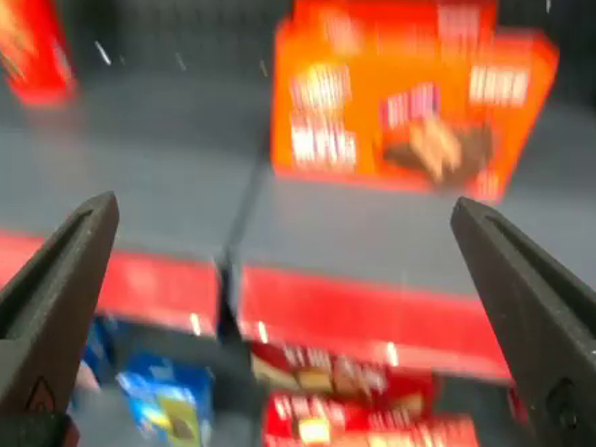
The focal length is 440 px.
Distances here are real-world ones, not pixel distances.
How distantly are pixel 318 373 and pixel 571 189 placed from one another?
36.6cm

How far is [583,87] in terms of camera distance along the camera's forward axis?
48.3cm

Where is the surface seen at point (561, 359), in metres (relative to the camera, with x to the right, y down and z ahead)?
(0.047, 0.024, 0.085)

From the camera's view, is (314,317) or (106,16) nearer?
(314,317)

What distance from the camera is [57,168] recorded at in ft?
1.119

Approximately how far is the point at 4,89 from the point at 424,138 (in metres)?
0.419

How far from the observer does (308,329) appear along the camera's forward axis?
0.277m

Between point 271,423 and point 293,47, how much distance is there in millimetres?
387

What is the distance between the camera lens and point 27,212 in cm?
29.9

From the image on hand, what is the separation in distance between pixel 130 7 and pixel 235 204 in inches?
11.77

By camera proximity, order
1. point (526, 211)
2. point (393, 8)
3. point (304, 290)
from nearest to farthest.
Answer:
1. point (304, 290)
2. point (526, 211)
3. point (393, 8)

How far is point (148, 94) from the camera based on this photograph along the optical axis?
44.4 cm

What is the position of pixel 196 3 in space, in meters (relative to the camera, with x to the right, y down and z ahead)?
(-0.108, -0.233, 0.461)

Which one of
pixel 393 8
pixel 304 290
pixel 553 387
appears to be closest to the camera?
pixel 553 387

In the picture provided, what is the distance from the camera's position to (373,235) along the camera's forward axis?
30.8 centimetres

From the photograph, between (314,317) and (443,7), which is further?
(443,7)

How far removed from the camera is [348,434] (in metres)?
0.490

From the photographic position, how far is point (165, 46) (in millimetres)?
491

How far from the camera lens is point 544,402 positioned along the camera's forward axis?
0.091 metres

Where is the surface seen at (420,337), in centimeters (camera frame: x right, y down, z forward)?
(7.1, 6.7, 27.0)

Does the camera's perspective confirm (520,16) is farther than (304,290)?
Yes

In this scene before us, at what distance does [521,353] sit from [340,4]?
380 millimetres

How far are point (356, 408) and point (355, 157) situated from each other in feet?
1.003
